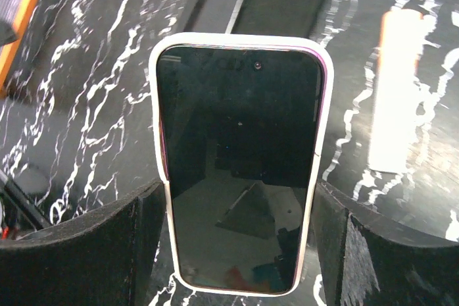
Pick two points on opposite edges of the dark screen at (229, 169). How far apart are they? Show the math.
Real span ≈ 6.7 cm
Endpoints: (167, 166), (309, 173)
Span in pixels = √((309 − 167)² + (173 − 166)²) = 142 px
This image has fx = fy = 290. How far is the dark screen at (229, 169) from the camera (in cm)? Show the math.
Depth = focal length × real span ÷ span in pixels = 290 × 6.7 ÷ 142 = 13.7 cm
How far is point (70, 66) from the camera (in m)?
0.393
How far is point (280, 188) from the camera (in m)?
0.136
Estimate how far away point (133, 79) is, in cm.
33.7
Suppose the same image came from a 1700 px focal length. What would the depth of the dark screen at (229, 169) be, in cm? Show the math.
Depth = focal length × real span ÷ span in pixels = 1700 × 6.7 ÷ 142 = 80.2 cm
